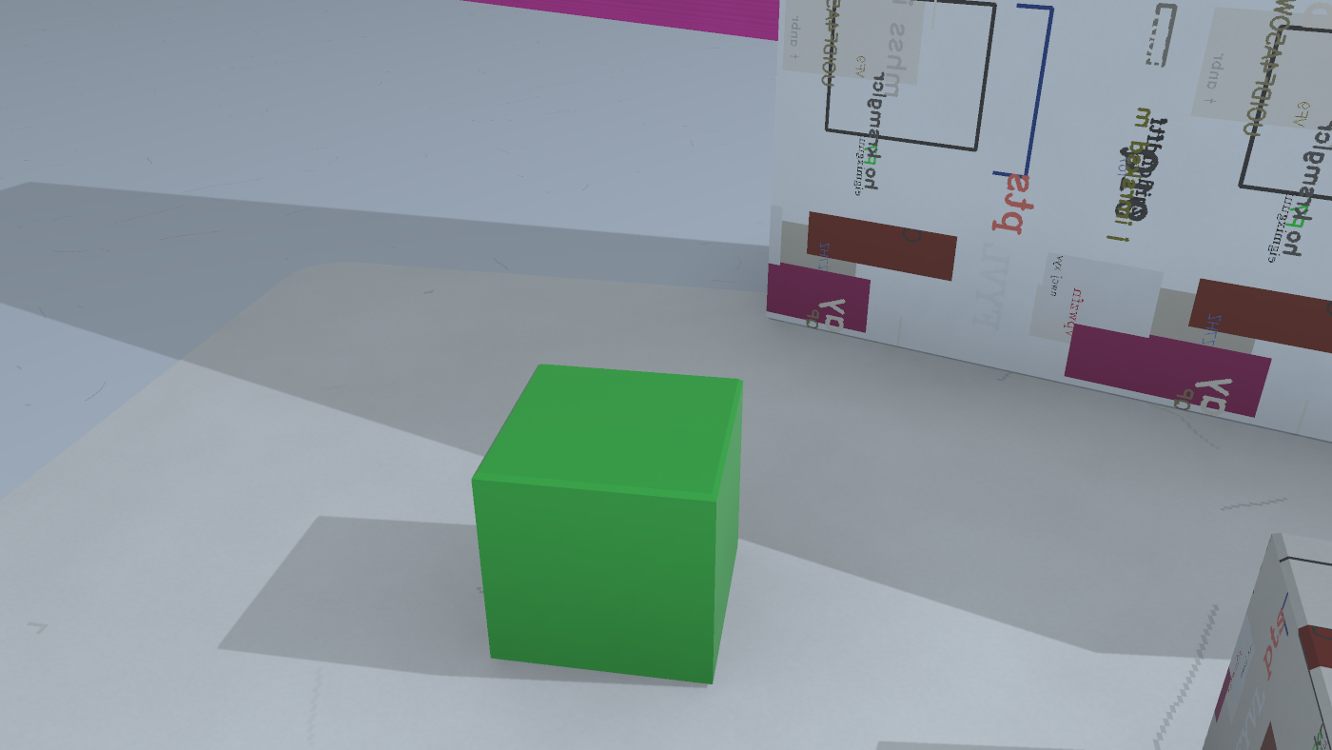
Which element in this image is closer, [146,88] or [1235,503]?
[1235,503]

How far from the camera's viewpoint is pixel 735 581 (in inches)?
7.44

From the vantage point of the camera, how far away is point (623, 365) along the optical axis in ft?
0.86

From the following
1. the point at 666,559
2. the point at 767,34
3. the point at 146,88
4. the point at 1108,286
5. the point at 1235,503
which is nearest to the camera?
the point at 666,559

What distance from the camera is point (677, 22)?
31.33 inches

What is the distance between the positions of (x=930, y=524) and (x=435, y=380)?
120mm

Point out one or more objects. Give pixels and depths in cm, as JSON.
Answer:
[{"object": "cube", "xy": [612, 522], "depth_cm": 15.5}]

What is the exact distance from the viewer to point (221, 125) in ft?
1.49

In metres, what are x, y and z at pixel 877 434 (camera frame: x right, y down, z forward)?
(0.046, 0.013, 0.232)

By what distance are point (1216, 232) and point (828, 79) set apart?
0.09 meters

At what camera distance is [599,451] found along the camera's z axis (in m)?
0.16

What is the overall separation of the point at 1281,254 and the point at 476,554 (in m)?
0.17

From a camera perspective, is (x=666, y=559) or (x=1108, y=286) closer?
(x=666, y=559)

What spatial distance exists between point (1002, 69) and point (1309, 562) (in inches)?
5.17

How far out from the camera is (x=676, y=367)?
259 millimetres

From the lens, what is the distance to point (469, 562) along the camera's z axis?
194mm

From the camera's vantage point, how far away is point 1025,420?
23.7 centimetres

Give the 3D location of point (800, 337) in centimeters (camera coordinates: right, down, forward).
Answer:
(3.4, -1.0, 27.4)
